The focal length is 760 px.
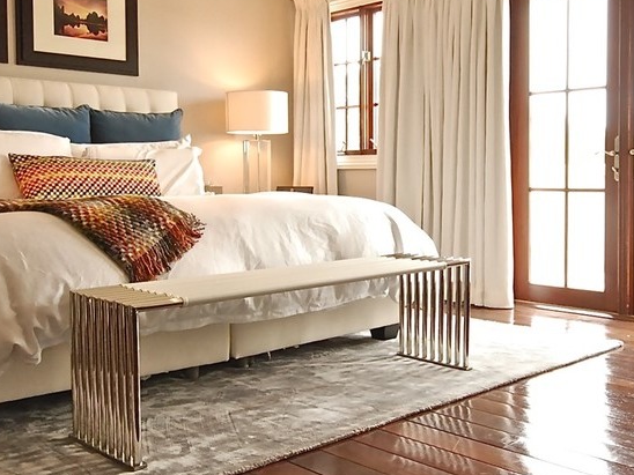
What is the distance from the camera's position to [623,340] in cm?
357

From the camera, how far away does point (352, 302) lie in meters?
3.39

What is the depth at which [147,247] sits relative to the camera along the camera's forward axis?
266 cm

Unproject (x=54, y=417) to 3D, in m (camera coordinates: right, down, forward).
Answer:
(-0.86, 0.59, 2.62)

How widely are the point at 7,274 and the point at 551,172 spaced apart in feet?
10.4

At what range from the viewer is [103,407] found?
228 centimetres

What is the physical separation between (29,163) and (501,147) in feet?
8.42

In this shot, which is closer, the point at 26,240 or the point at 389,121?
the point at 26,240

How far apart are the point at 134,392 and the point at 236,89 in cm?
382

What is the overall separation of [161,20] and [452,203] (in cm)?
234

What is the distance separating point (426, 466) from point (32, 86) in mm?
3457

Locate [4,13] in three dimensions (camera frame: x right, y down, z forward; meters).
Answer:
(-1.81, -1.31, 4.52)

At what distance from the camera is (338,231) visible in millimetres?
3327

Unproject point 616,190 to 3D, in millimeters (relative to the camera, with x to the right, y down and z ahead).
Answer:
(1674, -264, 4109)

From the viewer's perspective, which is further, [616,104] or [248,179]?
[248,179]

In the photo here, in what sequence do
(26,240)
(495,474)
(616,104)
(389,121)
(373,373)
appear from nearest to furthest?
(495,474) → (26,240) → (373,373) → (616,104) → (389,121)

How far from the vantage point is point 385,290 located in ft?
11.2

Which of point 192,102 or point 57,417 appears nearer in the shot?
point 57,417

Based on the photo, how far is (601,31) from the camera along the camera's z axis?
163 inches

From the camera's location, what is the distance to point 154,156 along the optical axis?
4259 millimetres

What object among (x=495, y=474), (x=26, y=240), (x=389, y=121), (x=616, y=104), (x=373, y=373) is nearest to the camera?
(x=495, y=474)

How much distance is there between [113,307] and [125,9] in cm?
336

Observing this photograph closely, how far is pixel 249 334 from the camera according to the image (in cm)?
308
